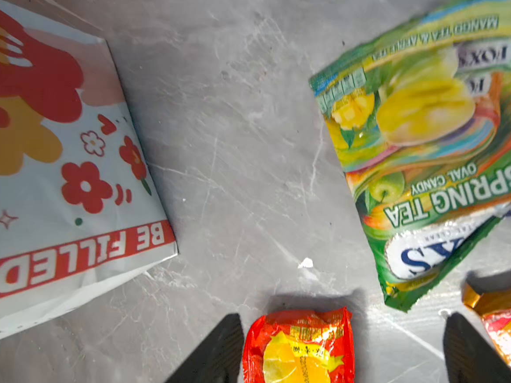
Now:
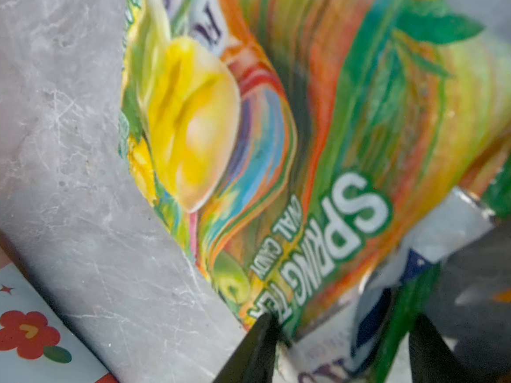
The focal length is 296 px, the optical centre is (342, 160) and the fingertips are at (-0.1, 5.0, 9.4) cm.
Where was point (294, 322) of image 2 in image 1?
[428, 221]
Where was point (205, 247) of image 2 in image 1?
[386, 165]
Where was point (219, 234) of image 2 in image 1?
[408, 162]
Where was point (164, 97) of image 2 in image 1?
[424, 91]
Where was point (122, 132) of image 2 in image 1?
[351, 80]
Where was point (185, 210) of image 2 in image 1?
[388, 142]
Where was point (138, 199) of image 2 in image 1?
[297, 116]
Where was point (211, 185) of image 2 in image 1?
[425, 139]
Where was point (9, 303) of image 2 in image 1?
[127, 131]
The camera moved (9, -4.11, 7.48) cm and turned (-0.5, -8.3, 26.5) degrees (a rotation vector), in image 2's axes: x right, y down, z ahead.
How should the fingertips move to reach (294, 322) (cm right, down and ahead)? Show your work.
Match in image 1: (428, 221)
Lens distortion: small
Corrected for the turn = (428, 221) rotated by (0.5, 8.3, -26.5) degrees = (494, 164)
Shift in x = 494 - 294 = 200 px
Pixels from centre = 494 - 342 = 152 px
Depth = (focal length * move right - pixels from centre * move ahead) / shift = (296 * 9 - 152 * 7.48) / 200 = (2664 - 1136.96) / 200 = 1527.04 / 200 = 7.6 cm
Right of the camera ≈ -1.2 cm
Down from the camera ≈ 3.9 cm
From the fingertips = (right, down, depth) - fingertips = (-1.2, 3.9, 7.6) - (-0.1, 5.0, 9.4) = (-1.1, -1.1, -1.8) cm
If I closed now, would that point be between the fingertips? no
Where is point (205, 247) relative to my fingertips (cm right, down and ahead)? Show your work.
Match in image 1: (386, 165)
Lens distortion: small
Corrected for the turn = (386, 165) rotated by (0.5, 8.3, -26.5) degrees = (426, 132)
Shift in x = 426 - 205 = 221 px
Pixels from centre = 426 - 342 = 84 px
Depth = (focal length * move right - pixels from centre * move ahead) / shift = (296 * 9 - 84 * 7.48) / 221 = (2664 - 628.32) / 221 = 2035.68 / 221 = 9.2 cm
Right of the camera ≈ -4.3 cm
Down from the camera ≈ 2.5 cm
From the fingertips = (right, down, depth) - fingertips = (-4.3, 2.5, 9.2) - (-0.1, 5.0, 9.4) = (-4.2, -2.5, -0.2) cm
If I closed now, would that point be between the fingertips? no
